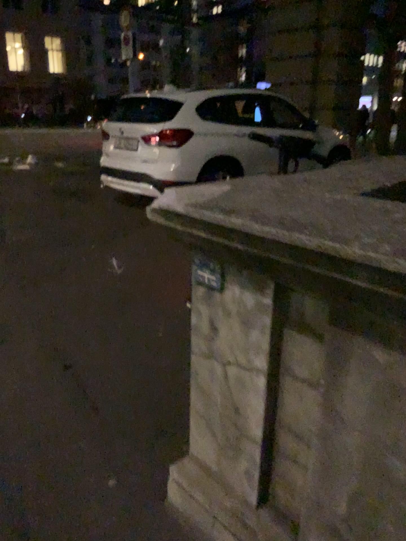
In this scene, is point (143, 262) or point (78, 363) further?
point (143, 262)

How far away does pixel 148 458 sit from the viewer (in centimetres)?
176

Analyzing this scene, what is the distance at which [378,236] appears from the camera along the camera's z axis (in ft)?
2.60

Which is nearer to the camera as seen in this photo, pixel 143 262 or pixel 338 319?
pixel 338 319

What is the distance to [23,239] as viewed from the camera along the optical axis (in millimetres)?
4703

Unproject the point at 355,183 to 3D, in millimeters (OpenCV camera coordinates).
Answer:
(413, -218, 1222)

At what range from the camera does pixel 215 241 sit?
1073 millimetres

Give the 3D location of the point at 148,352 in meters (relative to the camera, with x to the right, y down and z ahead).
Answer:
(-0.30, 0.49, 2.54)

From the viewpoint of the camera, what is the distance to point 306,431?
1135mm

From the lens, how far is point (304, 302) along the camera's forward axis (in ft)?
3.44

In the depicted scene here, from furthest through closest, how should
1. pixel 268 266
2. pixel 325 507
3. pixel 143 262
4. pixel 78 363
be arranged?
pixel 143 262, pixel 78 363, pixel 325 507, pixel 268 266

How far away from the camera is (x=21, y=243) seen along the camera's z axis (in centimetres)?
457

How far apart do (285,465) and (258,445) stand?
0.09m

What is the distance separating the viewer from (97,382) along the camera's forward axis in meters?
2.25

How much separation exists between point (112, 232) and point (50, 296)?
1.74m

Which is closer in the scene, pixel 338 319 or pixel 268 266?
pixel 338 319

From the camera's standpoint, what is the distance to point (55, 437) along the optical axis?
1868 mm

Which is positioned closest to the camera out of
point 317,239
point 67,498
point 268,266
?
point 317,239

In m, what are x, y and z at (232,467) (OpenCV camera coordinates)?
(0.09, 0.59, 1.31)

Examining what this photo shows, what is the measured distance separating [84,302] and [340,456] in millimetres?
2482

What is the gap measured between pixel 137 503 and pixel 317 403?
0.85 metres

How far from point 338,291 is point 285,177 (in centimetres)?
52

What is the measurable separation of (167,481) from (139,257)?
276cm
